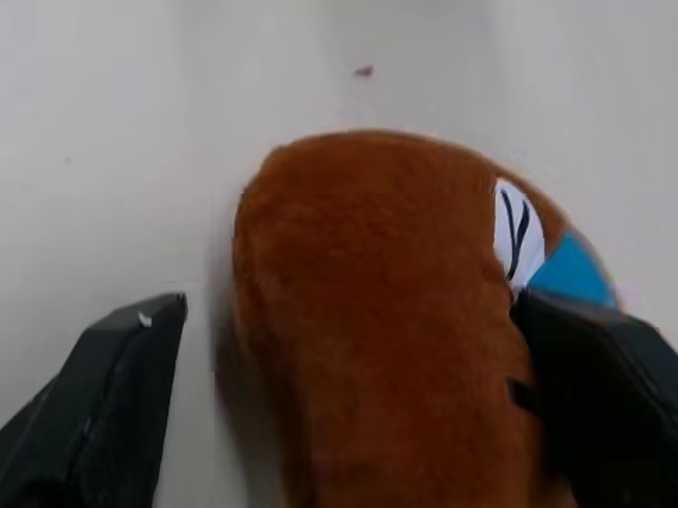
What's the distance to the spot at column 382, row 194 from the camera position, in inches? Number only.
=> 4
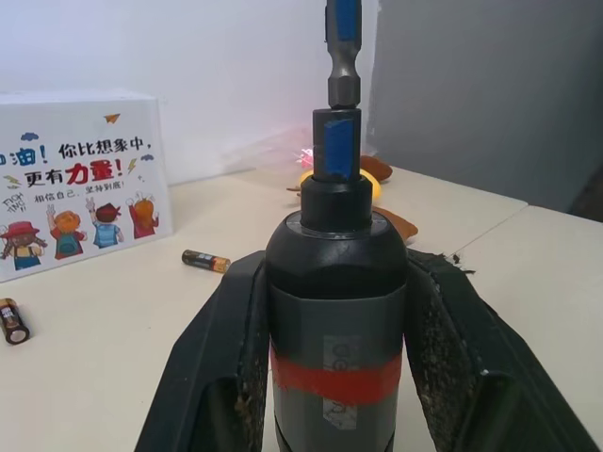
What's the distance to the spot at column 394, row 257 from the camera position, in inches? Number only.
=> 3
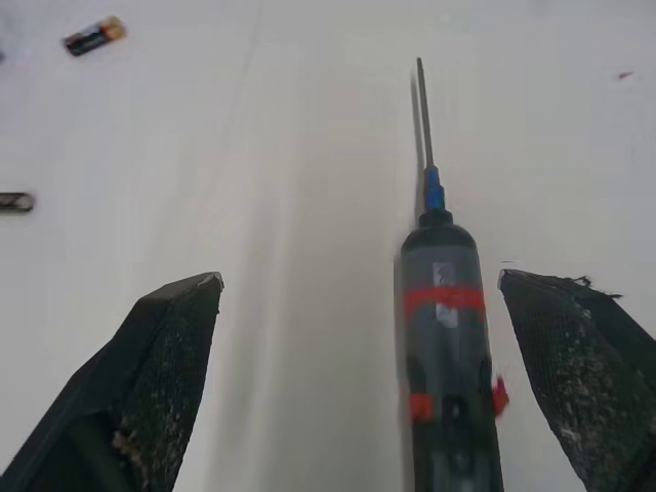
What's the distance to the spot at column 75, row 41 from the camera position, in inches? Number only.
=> 13
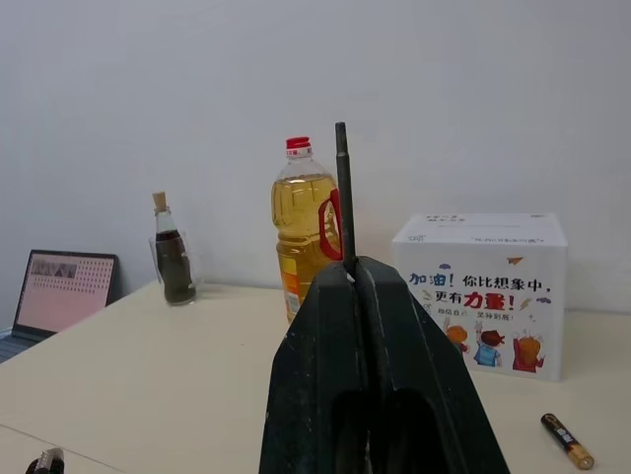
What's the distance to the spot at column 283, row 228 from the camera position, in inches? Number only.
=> 20
